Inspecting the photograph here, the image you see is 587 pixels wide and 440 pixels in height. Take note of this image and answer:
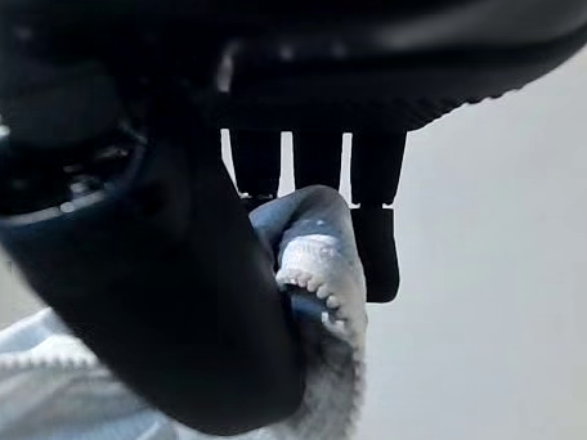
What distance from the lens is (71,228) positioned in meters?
0.05

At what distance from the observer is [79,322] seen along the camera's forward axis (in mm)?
61

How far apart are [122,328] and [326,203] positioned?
6.7 cm

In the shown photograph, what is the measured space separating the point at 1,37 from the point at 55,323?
8.9cm

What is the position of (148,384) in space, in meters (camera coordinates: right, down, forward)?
(-0.027, 0.031, 0.070)

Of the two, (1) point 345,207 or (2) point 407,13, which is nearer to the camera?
(2) point 407,13

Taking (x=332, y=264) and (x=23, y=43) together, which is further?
(x=332, y=264)

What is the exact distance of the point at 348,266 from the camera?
0.09 meters

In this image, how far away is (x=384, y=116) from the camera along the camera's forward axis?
0.278 feet

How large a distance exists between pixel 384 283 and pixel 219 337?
0.259 ft

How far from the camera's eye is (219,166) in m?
0.07

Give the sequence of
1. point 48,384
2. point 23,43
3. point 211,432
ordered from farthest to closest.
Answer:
1. point 48,384
2. point 211,432
3. point 23,43

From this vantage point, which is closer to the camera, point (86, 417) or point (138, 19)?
point (138, 19)

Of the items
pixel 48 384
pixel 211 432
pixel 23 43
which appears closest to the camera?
pixel 23 43

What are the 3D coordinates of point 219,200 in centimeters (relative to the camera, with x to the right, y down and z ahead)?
(-1.2, -0.3, 6.3)

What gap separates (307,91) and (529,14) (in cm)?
3.5

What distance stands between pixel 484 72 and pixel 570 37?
1.5cm

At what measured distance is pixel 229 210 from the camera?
0.07 metres

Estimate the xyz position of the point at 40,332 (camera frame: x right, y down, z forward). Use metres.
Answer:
(-0.075, 0.034, 0.114)

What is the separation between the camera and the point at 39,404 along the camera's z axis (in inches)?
4.30

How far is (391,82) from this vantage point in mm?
69

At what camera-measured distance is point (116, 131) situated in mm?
54
